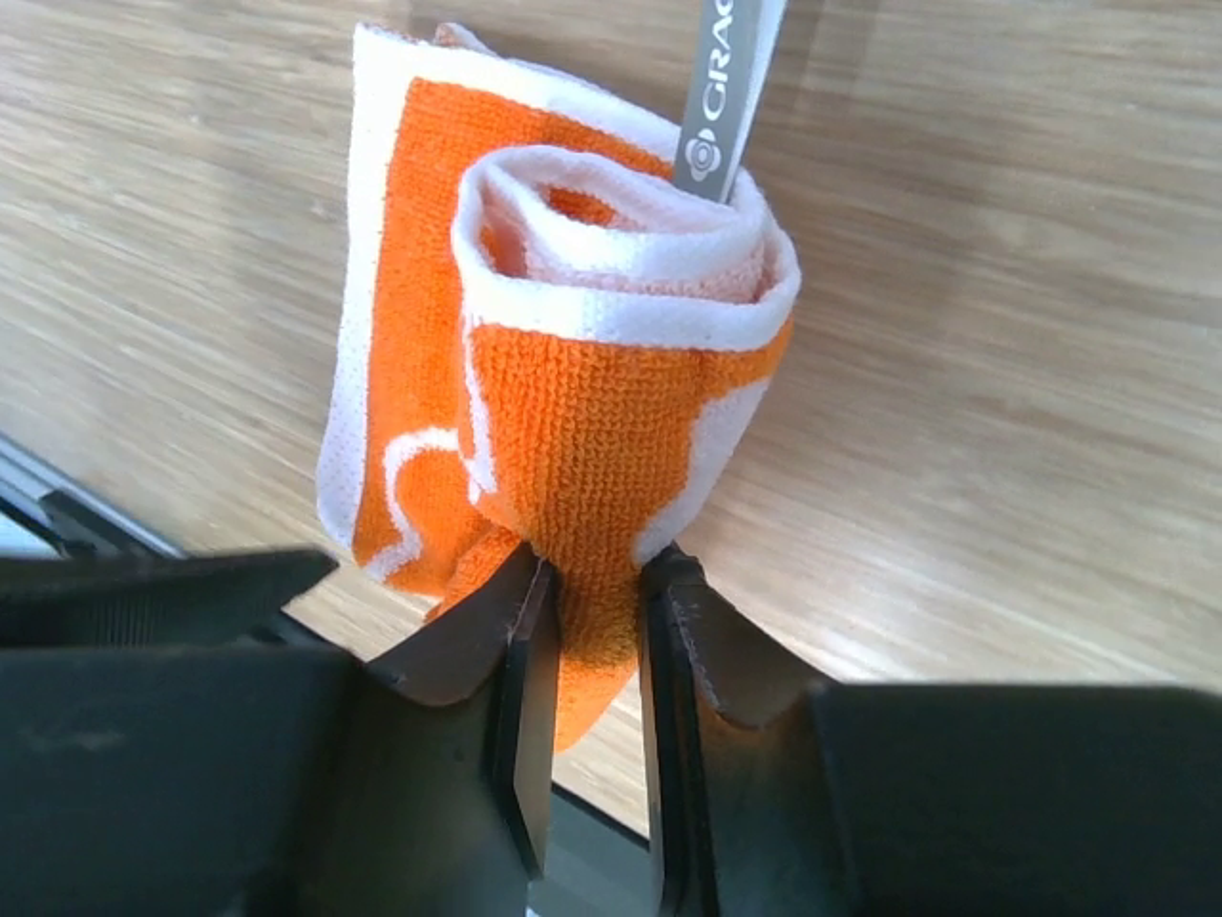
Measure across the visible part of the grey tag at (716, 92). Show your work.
Real size ≈ 1.1 cm
Opposite edges: (690, 86), (757, 102)
Size in pixels = √((757 - 690)² + (102 - 86)²) = 69 px
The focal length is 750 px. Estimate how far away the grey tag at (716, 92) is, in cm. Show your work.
Depth = focal length × real size / size in pixels = 750 × 1.1 / 69 = 12.0 cm
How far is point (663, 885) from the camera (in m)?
0.083
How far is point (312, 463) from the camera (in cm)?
26.6
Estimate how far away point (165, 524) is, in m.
0.372
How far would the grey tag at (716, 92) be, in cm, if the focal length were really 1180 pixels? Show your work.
Depth = focal length × real size / size in pixels = 1180 × 1.1 / 69 = 18.8 cm
